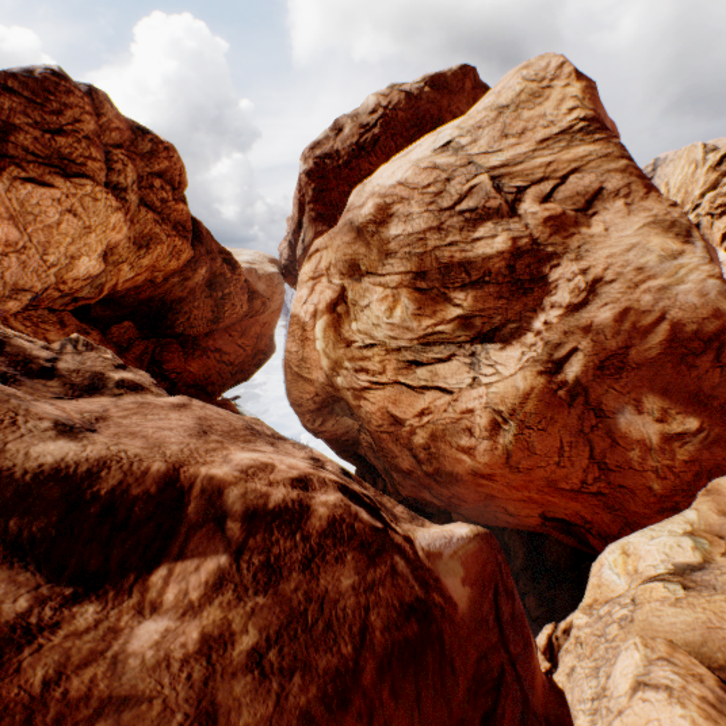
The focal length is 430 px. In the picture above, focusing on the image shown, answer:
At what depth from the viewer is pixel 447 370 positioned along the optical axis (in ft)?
74.8

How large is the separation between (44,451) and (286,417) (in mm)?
66742

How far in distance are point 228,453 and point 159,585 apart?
193 cm

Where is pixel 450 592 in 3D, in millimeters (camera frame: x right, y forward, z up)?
(1174, 5827, -3132)

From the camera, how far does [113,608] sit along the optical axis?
3898 mm

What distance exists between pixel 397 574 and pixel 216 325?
37268 millimetres

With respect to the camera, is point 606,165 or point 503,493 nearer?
point 503,493

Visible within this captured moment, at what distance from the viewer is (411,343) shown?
78.7 feet

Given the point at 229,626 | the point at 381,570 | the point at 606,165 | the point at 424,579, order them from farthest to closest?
the point at 606,165 > the point at 424,579 > the point at 381,570 > the point at 229,626

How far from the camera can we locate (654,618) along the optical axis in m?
12.3

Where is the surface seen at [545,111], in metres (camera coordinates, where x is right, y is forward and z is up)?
(10.92, 27.57, 15.13)

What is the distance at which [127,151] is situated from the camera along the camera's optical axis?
1095 inches

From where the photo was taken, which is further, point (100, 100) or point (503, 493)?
point (100, 100)

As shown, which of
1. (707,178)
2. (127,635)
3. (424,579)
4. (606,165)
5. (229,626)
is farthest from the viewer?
(707,178)

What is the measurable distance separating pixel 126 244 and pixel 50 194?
5.71 meters

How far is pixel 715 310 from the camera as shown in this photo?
1894cm

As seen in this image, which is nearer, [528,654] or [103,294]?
[528,654]

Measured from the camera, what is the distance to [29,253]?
926 inches

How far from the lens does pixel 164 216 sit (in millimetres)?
30678

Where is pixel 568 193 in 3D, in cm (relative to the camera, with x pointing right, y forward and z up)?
(1099, 2446, 911)

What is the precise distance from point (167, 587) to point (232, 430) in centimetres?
342

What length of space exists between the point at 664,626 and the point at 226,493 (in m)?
13.3

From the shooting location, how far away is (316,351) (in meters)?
26.5
